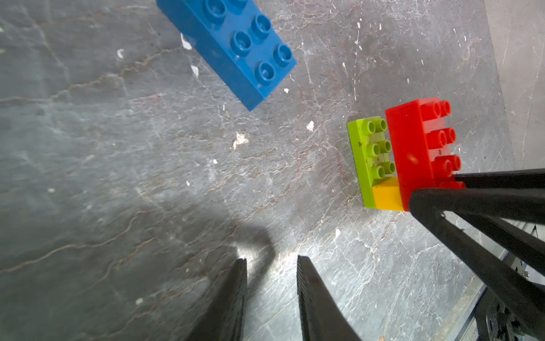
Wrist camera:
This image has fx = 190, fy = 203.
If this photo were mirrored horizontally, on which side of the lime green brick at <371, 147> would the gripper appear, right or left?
Right
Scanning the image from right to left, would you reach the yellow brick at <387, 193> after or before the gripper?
Before
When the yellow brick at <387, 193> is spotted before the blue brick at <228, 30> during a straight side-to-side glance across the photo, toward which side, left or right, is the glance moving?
Left
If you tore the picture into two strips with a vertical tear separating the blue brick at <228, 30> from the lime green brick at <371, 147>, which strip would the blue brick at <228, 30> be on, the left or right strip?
Left
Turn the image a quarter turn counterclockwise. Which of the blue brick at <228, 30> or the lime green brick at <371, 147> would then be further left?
The blue brick
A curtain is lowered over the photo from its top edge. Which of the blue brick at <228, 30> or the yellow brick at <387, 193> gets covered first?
The blue brick
